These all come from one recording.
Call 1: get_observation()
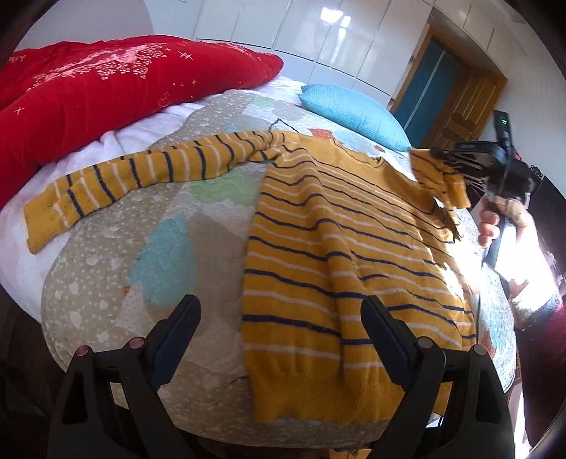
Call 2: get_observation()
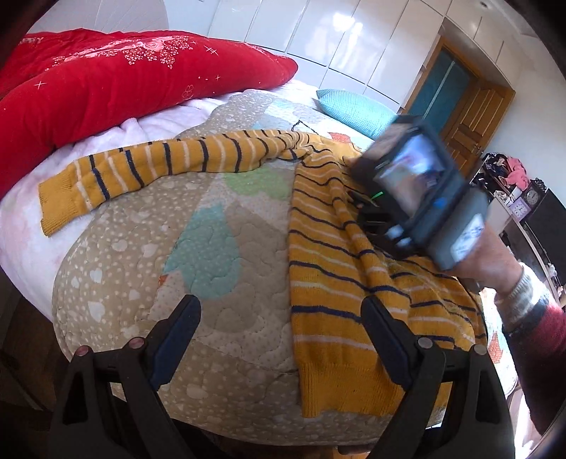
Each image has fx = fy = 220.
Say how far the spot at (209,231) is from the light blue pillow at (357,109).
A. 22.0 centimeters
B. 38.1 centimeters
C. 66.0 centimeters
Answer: C.
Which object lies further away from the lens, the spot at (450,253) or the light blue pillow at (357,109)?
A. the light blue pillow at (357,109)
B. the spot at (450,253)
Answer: A.
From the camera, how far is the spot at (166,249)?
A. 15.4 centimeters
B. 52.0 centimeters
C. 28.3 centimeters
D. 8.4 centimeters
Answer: A.
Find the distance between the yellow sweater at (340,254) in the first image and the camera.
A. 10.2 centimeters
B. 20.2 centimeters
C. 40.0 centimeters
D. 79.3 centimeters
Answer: B.
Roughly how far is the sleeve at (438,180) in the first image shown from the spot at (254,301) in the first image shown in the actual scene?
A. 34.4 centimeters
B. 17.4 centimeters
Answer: A.
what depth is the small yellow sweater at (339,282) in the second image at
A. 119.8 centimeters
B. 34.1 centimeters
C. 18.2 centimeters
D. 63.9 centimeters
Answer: C.
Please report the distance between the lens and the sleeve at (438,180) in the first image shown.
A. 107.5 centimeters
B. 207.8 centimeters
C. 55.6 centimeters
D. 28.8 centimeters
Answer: D.
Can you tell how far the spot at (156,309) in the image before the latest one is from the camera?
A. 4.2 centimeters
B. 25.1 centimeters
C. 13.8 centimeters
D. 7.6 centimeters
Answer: C.
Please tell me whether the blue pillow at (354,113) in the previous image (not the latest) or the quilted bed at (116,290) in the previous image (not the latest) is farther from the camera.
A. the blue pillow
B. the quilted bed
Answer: A.
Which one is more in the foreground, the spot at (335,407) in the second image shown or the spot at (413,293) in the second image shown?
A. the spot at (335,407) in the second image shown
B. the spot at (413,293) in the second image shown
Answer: A.
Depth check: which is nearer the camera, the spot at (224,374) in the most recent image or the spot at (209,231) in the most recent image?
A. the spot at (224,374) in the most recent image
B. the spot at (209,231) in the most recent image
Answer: A.
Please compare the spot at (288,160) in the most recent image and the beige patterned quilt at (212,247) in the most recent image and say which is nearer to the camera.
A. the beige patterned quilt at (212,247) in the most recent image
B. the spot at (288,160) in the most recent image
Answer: A.
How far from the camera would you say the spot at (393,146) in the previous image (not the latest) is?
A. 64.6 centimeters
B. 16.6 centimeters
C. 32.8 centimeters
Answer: A.
